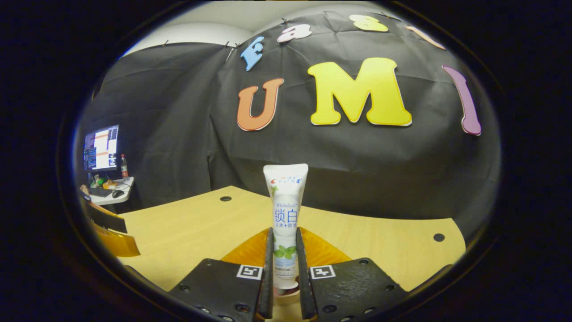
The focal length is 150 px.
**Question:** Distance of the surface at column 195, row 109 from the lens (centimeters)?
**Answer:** 76.2

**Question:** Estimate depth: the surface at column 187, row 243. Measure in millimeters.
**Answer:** 254

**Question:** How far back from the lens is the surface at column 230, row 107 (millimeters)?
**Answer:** 735

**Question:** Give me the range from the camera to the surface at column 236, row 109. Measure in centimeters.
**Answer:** 71.0

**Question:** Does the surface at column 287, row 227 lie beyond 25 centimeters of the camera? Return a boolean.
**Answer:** false

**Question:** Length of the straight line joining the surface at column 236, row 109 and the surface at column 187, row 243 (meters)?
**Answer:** 0.742

